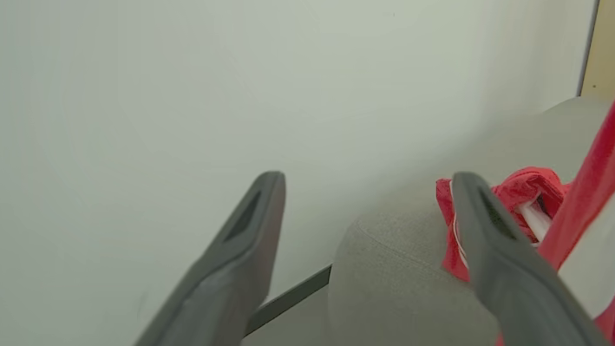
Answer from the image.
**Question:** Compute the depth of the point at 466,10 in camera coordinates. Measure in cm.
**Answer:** That's 115.1 centimeters.

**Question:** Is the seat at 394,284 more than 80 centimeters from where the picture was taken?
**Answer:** No.

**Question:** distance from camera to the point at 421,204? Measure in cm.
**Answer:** The depth is 65.4 centimeters.

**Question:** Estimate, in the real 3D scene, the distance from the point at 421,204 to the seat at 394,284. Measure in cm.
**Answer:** Roughly 14.0 centimeters.

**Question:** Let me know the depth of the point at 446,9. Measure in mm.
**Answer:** The camera is 1087 millimeters from the point at 446,9.

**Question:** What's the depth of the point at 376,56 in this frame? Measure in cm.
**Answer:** I'd say 97.2 centimeters.

